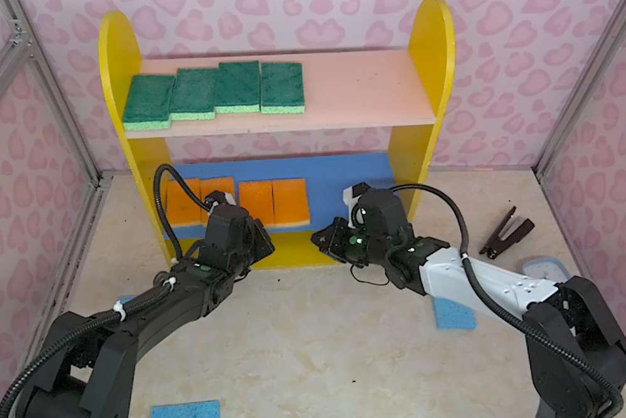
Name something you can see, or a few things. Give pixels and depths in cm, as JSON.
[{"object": "black clip tool", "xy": [497, 244], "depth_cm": 105.0}]
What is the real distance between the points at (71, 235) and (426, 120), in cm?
89.6
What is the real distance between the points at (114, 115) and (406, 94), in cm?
46.5
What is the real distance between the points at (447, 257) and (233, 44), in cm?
64.1
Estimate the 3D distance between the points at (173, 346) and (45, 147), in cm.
53.8
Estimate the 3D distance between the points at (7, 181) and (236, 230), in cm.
54.2
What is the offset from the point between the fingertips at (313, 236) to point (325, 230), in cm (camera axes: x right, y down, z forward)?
2.2, -1.3, -3.3
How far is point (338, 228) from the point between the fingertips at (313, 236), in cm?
11.1
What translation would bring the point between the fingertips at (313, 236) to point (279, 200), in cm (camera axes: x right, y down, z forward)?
-6.7, -7.2, 5.7
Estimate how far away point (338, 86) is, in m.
0.800
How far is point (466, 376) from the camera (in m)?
0.890
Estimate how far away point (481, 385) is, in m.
0.884
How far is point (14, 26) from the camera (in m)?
0.918
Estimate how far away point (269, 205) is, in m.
0.955
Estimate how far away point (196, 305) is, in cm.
63.5
